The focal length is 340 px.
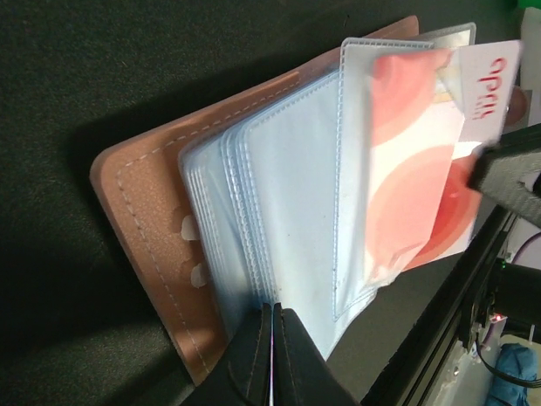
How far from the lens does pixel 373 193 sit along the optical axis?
0.419ft

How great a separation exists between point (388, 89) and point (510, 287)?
37.4 centimetres

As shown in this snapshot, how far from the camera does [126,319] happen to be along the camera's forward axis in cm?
7.3

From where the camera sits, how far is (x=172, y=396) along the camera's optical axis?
0.085 meters

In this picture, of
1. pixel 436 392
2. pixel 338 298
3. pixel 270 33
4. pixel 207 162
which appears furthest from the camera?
pixel 436 392

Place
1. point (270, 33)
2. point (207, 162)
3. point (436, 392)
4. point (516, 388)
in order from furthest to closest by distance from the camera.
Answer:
point (516, 388)
point (436, 392)
point (270, 33)
point (207, 162)

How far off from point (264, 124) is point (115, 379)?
6.5 cm

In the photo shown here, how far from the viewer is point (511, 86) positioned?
11.5 cm

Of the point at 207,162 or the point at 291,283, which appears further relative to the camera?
the point at 291,283

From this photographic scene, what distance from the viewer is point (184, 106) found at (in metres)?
0.077

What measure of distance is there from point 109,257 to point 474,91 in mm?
121

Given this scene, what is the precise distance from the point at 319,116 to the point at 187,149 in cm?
4.3

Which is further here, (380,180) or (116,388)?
(380,180)

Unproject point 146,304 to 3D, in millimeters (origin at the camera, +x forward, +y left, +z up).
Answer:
(76, 28, -23)

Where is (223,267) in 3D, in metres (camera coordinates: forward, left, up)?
(0.081, 0.011, -0.015)

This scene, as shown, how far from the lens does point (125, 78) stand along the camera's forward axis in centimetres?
6.6

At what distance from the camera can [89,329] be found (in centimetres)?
6.7

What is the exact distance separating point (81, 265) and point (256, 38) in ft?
0.224

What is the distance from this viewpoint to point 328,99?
100mm

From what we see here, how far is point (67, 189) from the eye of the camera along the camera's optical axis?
2.40 inches

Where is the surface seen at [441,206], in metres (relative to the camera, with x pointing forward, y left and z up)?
(0.137, -0.069, -0.001)

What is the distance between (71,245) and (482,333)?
46.8 centimetres

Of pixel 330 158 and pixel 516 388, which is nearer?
pixel 330 158
